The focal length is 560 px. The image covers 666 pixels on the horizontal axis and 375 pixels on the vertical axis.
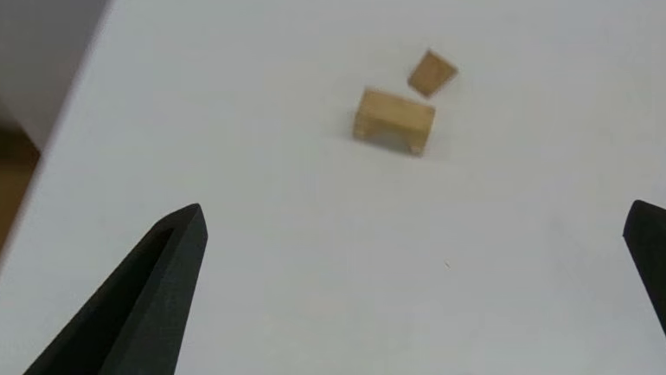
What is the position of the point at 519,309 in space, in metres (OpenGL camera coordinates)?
(0.137, -0.090, -0.394)

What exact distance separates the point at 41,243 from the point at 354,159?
0.763ft

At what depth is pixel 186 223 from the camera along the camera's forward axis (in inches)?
4.47

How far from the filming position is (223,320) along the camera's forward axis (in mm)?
381

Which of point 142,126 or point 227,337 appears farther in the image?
point 142,126

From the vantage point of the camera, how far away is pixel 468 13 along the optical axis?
1.770 feet

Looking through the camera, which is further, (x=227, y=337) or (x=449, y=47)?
(x=449, y=47)

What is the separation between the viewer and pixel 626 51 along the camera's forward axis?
1.738 feet

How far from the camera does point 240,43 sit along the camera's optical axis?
50.2cm

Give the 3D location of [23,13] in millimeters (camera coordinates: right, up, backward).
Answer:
(-436, 244, -857)

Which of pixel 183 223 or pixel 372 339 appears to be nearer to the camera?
pixel 183 223

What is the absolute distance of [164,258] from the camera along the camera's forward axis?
10.2 centimetres

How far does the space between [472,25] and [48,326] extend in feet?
1.411

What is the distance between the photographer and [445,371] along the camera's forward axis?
0.369 meters

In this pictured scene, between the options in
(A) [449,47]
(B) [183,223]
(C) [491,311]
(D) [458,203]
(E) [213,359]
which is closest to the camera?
(B) [183,223]

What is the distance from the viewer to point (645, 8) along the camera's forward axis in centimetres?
56.2

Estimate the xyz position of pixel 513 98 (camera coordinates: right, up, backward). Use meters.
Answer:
(0.160, 0.079, -0.493)

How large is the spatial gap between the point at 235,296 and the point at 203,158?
0.380 ft

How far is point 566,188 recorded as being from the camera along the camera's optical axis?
0.449 metres

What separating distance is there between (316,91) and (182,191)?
0.460ft

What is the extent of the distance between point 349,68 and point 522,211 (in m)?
0.192

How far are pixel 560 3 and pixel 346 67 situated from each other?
0.772 ft

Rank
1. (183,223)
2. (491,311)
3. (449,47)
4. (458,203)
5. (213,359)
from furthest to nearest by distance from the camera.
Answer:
(449,47)
(458,203)
(491,311)
(213,359)
(183,223)
